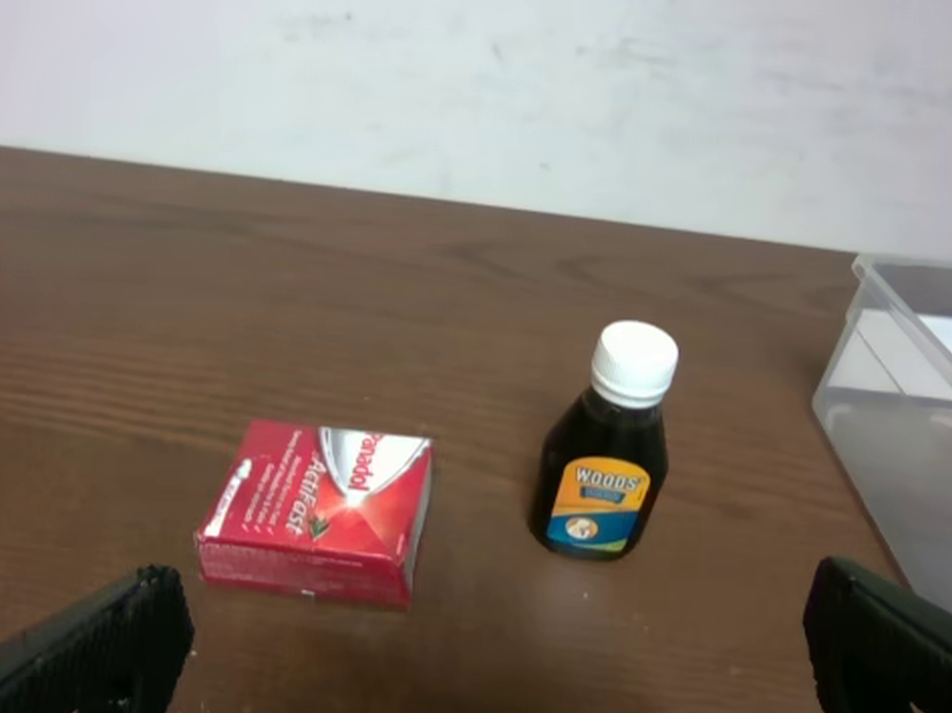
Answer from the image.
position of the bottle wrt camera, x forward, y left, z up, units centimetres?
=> 26.2, -4.9, -4.0
